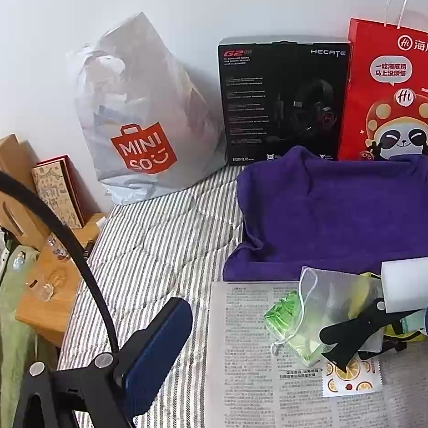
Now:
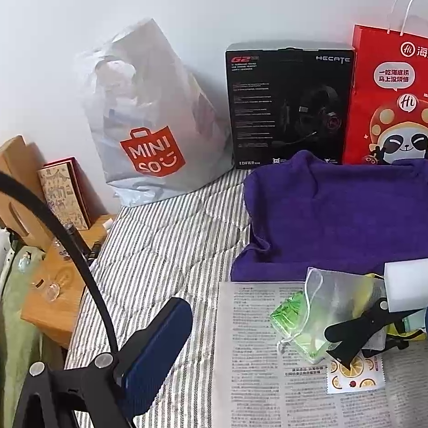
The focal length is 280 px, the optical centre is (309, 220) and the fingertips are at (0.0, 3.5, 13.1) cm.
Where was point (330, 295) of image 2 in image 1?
[325, 295]
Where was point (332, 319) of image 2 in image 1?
[327, 321]
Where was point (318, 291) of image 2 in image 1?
[313, 291]
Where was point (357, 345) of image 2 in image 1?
[353, 347]
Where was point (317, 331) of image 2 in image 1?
[311, 333]
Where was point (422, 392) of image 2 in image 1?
[421, 395]
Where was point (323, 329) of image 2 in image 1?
[318, 330]
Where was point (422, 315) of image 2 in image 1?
[421, 316]
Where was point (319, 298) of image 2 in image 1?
[313, 299]
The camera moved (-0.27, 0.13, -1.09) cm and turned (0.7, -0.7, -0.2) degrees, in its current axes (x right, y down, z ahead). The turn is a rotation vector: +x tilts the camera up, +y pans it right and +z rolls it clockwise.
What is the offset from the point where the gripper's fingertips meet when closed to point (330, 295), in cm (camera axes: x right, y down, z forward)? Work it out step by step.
Same point in image 1: (325, 295)
Lens distortion: small
With the camera's turn undone = (325, 295) rotated by (-0.7, 0.7, 0.2) degrees = (328, 299)
Disparity in y = 299 - 295 = 4 px, too small to triangulate
Depth by eye ≈ 31.1 cm
Right of the camera ≈ 2.4 cm
Down from the camera ≈ 8.6 cm
From the fingertips = (right, down, depth) - fingertips = (2.4, 8.6, 31.1) - (0.0, 3.5, 13.1) = (2.4, 5.1, 18.0) cm
Is that point where the fingertips would close? no
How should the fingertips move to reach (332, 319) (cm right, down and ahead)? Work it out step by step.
Same point in image 1: (327, 321)
Lens distortion: small
With the camera's turn undone = (327, 321) rotated by (-0.7, 0.7, 0.2) degrees = (330, 325)
Disparity in y = 325 - 319 = 6 px, too small to triangulate
Depth by eye ≈ 29.8 cm
Right of the camera ≈ 2.6 cm
Down from the camera ≈ 11.1 cm
From the fingertips = (right, down, depth) - fingertips = (2.6, 11.1, 29.8) - (0.0, 3.5, 13.1) = (2.6, 7.6, 16.7) cm
Is that point where the fingertips would close? no
